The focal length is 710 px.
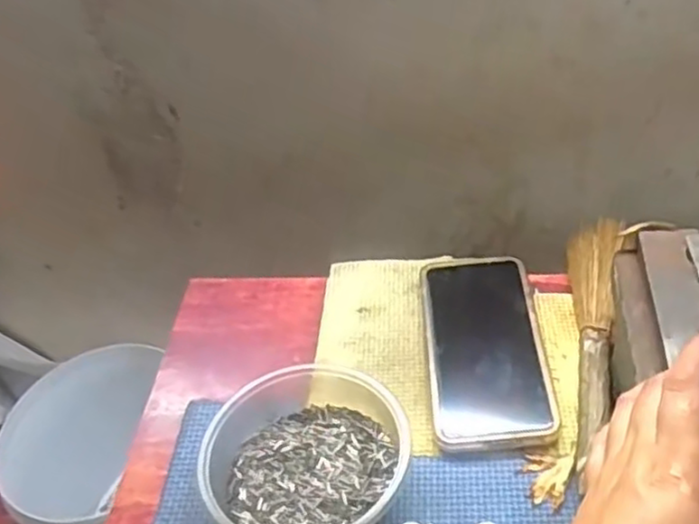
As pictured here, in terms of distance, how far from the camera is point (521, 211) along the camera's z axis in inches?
27.46

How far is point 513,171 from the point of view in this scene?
2.199 feet

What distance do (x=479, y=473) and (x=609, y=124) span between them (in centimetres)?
32.2

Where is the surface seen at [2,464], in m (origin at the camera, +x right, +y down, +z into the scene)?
(-0.480, 0.285, 1.031)

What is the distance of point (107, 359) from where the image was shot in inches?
44.19

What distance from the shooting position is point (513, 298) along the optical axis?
0.497m

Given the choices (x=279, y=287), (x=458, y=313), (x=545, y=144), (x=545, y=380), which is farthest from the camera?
(x=545, y=144)

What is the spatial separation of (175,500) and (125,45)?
43.2 cm

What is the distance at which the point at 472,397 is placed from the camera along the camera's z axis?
1.455 feet

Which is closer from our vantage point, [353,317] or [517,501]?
[517,501]

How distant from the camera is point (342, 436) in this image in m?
0.423

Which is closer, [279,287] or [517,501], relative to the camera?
[517,501]

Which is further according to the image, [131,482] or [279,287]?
[279,287]

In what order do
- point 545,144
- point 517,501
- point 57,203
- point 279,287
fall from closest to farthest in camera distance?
point 517,501 → point 279,287 → point 545,144 → point 57,203

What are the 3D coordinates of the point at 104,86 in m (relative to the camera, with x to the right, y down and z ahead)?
(-0.234, -0.169, 0.726)

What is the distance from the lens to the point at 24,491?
109.2 cm

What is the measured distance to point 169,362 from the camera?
1.717 feet

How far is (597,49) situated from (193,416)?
0.403 meters

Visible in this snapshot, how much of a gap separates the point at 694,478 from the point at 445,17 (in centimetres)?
43.2

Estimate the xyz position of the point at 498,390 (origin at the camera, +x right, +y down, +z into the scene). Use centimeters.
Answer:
(9.5, 8.2, 44.3)

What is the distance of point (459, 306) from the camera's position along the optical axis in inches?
19.72

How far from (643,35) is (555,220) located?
7.93 inches

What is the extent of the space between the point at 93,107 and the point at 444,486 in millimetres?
547
